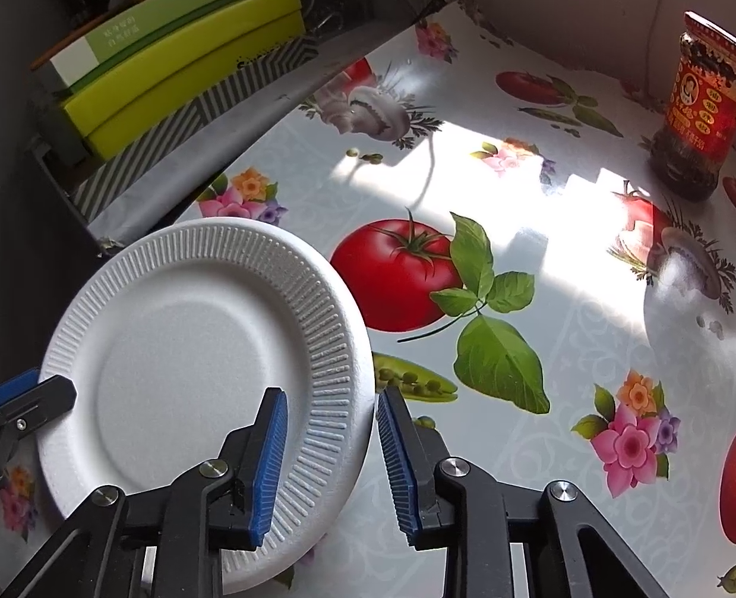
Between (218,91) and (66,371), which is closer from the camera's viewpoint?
(66,371)

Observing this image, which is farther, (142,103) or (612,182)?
(142,103)

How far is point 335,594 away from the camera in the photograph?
108 mm

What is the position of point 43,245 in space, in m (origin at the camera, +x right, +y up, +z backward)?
(-0.563, 0.099, -0.447)

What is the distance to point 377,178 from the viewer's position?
8.75 inches

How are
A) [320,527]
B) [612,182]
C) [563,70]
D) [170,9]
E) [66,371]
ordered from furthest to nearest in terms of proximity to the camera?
[563,70], [170,9], [612,182], [66,371], [320,527]

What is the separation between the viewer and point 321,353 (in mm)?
136

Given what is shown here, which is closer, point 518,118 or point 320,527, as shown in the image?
point 320,527

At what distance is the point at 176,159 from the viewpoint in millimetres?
285

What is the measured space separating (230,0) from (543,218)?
375mm

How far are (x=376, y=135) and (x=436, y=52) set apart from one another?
0.457 ft

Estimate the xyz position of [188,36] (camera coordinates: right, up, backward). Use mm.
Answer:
(-155, 242, -239)

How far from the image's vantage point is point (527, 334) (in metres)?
0.157

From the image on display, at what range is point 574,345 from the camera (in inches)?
5.93

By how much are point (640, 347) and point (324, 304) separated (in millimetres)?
155

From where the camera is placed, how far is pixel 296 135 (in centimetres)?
22.7

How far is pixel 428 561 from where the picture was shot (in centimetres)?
11.2

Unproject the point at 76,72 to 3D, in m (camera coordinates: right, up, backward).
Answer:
(-0.249, 0.205, -0.198)

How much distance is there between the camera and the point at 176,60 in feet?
0.802

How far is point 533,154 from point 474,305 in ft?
0.442

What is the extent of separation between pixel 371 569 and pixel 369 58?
32.5 centimetres

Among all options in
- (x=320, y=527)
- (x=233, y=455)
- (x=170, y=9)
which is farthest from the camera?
(x=170, y=9)

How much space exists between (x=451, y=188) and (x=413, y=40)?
179mm
